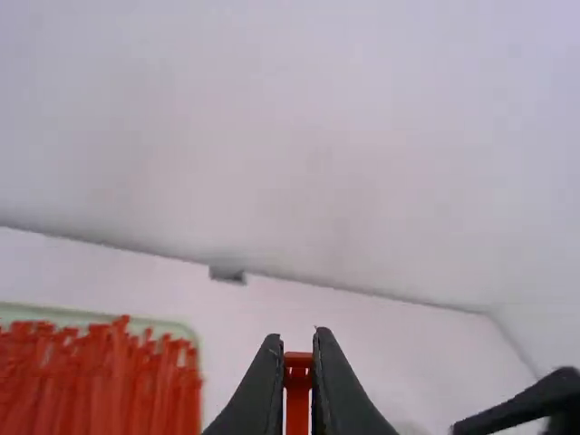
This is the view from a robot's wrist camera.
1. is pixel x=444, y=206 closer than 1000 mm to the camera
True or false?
true
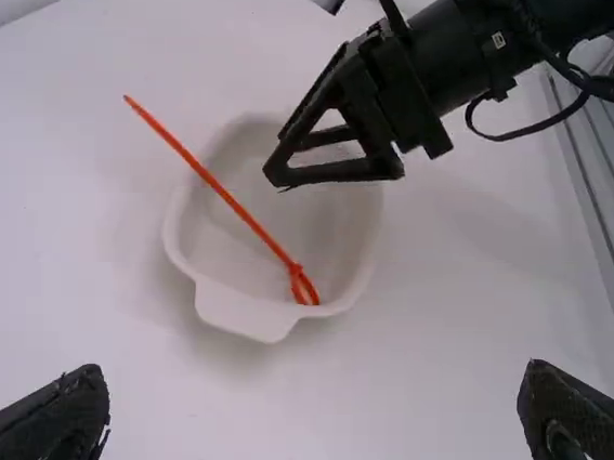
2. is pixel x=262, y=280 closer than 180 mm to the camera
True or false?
false
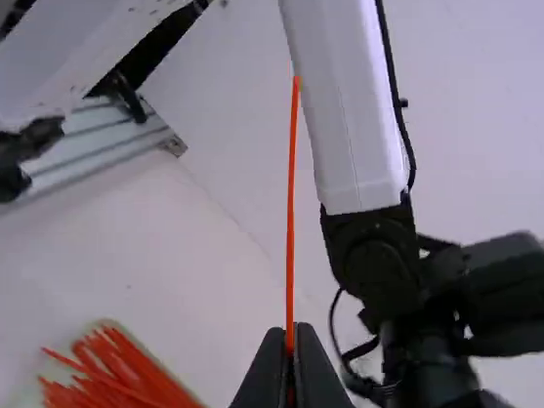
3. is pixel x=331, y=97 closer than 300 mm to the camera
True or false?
true
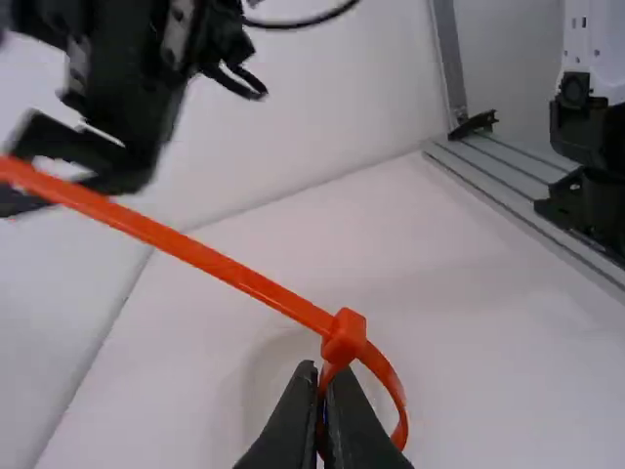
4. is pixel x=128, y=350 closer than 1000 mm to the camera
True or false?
true
